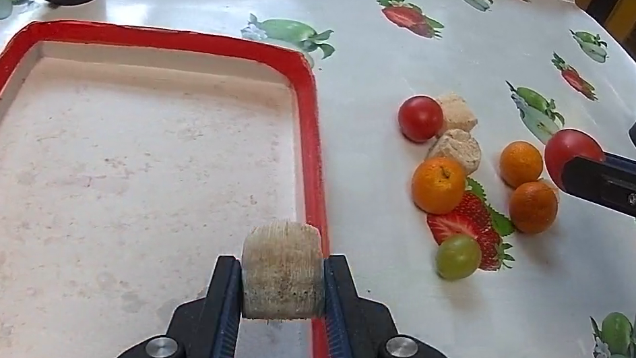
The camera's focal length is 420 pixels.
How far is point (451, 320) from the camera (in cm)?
20.5
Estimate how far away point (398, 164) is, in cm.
27.3
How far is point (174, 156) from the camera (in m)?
0.236
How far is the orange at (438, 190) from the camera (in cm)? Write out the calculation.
Physical size ≈ 3.4 cm
Endpoints: (438, 157), (438, 214)
Size in pixels = 214 - 157 = 57 px
Depth = focal length * physical size / size in pixels = 420 * 3.4 / 57 = 25.1 cm
